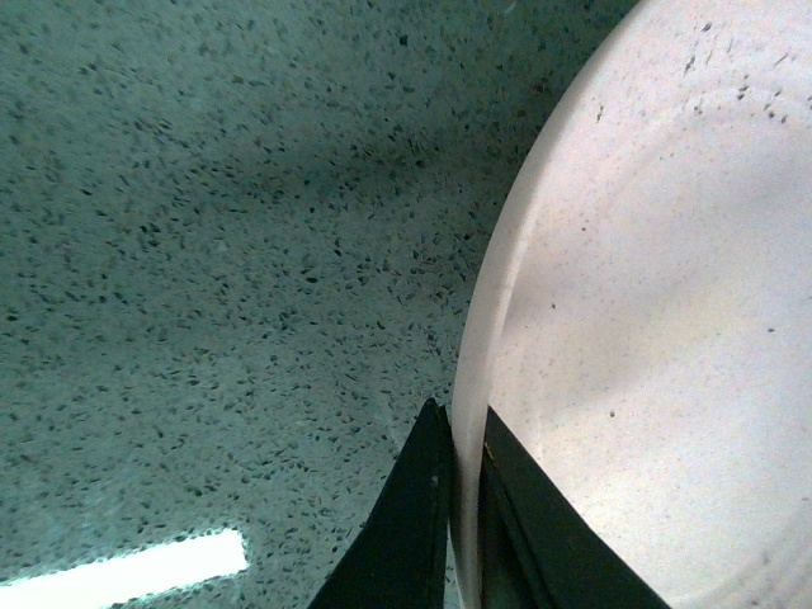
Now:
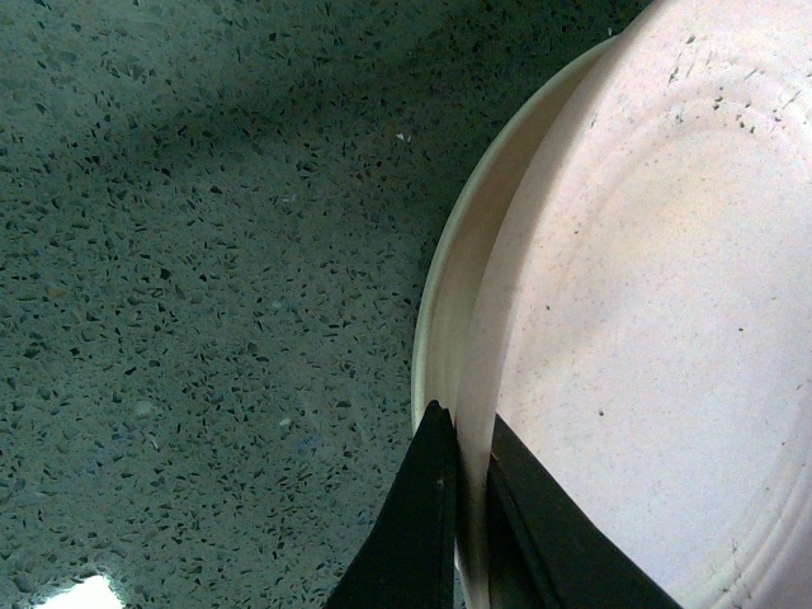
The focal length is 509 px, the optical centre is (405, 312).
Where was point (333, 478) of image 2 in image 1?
out of view
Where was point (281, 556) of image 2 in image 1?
out of view
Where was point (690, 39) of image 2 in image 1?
moved
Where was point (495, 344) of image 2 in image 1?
moved
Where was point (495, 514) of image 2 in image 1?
on the gripper
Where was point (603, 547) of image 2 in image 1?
on the gripper
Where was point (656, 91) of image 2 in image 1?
moved
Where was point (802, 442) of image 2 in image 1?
out of view
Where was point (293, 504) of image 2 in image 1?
out of view
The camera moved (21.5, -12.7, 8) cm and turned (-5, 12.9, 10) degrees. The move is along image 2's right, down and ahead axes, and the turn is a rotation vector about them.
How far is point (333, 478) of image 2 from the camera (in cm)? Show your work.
Match in image 1: out of view, so can't triangulate
Depth by eye: about 15.8 cm
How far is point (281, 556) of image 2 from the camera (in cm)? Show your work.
Match in image 1: out of view, so can't triangulate
Depth by eye: about 15.5 cm
